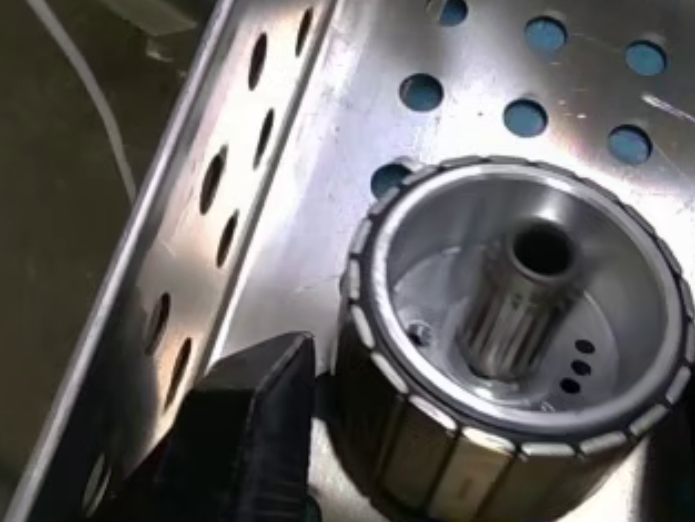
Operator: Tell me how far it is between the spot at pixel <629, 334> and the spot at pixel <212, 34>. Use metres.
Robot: Best guess: 0.051 metres.
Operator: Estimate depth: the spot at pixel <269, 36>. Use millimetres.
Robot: Around 100 millimetres.
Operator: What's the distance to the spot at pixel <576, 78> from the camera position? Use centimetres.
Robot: The depth is 12.7 centimetres.
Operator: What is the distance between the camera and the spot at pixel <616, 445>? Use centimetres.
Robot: I'd estimate 7.8 centimetres.
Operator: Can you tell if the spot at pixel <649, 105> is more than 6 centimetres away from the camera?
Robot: Yep.
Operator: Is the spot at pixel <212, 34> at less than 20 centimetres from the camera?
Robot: Yep.
